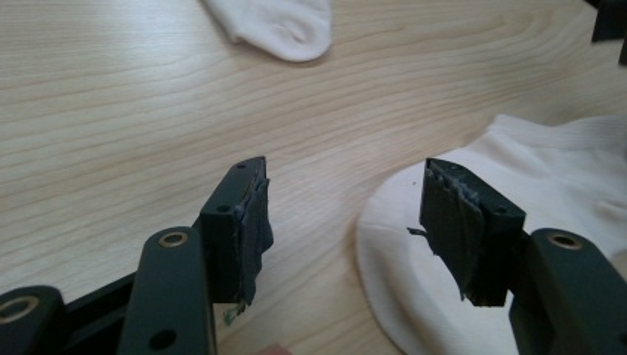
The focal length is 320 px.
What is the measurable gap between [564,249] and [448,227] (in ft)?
0.087

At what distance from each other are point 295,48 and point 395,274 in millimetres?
130

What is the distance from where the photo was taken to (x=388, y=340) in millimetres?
112

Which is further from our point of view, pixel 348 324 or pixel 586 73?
pixel 586 73

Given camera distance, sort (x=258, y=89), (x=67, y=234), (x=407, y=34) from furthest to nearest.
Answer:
(x=407, y=34), (x=258, y=89), (x=67, y=234)

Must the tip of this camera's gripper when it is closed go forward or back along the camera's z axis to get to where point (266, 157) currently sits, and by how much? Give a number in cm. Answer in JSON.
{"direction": "forward", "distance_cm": 2.6}

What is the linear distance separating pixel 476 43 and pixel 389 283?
0.224 m

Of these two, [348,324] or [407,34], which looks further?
[407,34]

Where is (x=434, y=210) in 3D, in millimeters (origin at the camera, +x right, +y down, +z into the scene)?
(35, 10, 93)

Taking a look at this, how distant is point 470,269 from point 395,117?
0.384 feet

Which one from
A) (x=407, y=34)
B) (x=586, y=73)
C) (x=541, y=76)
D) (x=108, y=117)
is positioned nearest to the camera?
(x=108, y=117)

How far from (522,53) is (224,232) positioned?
0.996 ft

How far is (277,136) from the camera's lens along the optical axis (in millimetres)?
147

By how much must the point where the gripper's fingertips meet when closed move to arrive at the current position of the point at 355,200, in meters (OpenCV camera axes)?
(0.009, 0.002, 0.027)

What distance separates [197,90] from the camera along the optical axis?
149 mm

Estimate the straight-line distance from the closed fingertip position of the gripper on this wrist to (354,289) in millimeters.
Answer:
35

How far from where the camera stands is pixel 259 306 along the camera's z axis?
106 mm

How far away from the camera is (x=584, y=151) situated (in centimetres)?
19.2

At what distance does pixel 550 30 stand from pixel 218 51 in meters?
0.333

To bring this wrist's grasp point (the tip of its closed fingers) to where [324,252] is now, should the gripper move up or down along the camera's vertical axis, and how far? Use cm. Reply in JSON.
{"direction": "down", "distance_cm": 2.1}

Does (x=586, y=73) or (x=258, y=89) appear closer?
(x=258, y=89)

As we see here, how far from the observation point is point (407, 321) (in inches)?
4.55

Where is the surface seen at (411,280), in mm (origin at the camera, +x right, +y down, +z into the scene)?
(38, 40, 124)

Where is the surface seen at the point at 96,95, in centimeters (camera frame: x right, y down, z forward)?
(-9.0, -3.4, 13.3)

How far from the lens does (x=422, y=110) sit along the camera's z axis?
18.8cm

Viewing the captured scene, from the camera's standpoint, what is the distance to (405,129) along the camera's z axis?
0.174 meters

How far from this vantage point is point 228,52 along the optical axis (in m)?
0.169
